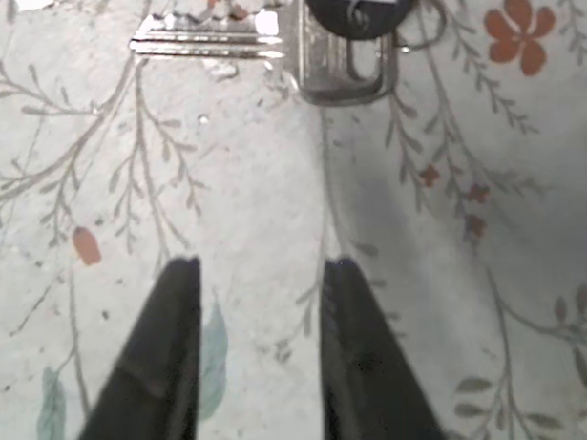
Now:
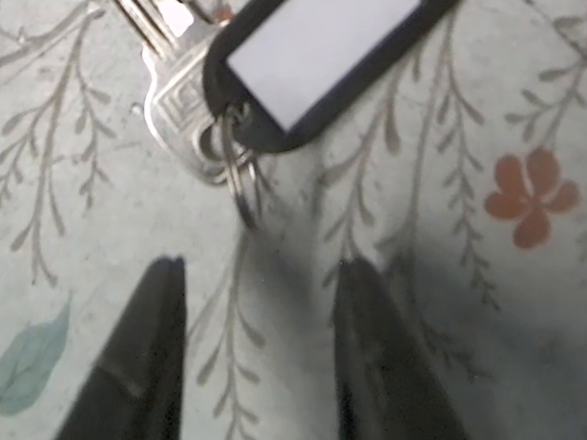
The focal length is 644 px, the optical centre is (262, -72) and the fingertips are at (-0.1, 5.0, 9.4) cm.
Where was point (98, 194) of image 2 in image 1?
[202, 200]
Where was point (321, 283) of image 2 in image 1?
[398, 182]
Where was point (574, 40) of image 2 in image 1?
out of view
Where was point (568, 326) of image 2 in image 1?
out of view
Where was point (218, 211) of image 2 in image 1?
[298, 165]
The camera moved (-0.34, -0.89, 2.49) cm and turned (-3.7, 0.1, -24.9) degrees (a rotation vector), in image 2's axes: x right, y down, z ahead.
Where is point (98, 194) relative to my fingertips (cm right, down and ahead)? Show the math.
Same point in image 1: (202, 200)
Lens distortion: small
With the camera's turn undone = (202, 200) rotated by (3.7, -0.1, 24.9) degrees = (105, 104)
Shift in y = 104 − 194 = -90 px
Pixels from centre = 104 − (-72) = 176 px
Depth = (focal length × move down − pixels from centre × move ahead) / shift = (644 × (-0.89) − 176 × 2.49) / (-90) = (-573.16 − 438.24) / (-90) = -1011.4 / (-90) = 11.2 cm
Right of the camera ≈ -2.8 cm
Down from the camera ≈ 4.3 cm
Offset = (right, down, depth) − fingertips = (-2.8, 4.3, 11.2) − (-0.1, 5.0, 9.4) = (-2.7, -0.7, 1.8) cm
Would closing now pinch that exact spot? no
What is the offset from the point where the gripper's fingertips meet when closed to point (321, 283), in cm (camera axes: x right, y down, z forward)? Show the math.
Same point in image 1: (398, 182)
Lens distortion: small
With the camera's turn undone = (398, 182) rotated by (3.7, -0.1, 24.9) degrees = (286, 168)
Shift in y = 168 − 283 = -115 px
Pixels from centre = 168 − (-72) = 240 px
Depth = (focal length × move down − pixels from centre × move ahead) / shift = (644 × (-0.89) − 240 × 2.49) / (-115) = (-573.16 − 597.6) / (-115) = -1170.76 / (-115) = 10.2 cm
Right of the camera ≈ 0.9 cm
Down from the camera ≈ 5.3 cm
Offset = (right, down, depth) − fingertips = (0.9, 5.3, 10.2) − (-0.1, 5.0, 9.4) = (1.0, 0.3, 0.8) cm
Would closing now pinch that exact spot? maybe
